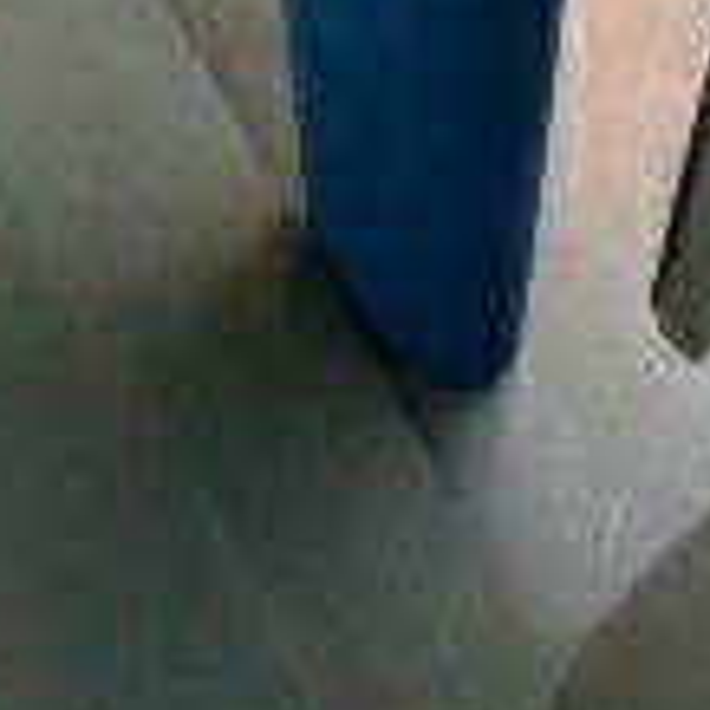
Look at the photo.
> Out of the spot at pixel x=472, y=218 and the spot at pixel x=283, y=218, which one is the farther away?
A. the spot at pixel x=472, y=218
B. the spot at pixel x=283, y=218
B.
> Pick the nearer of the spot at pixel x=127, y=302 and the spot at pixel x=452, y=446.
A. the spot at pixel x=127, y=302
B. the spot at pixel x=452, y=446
A.
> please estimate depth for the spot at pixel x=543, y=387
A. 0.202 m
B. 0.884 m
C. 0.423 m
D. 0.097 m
A.
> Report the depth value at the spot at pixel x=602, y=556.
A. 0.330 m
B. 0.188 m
B.
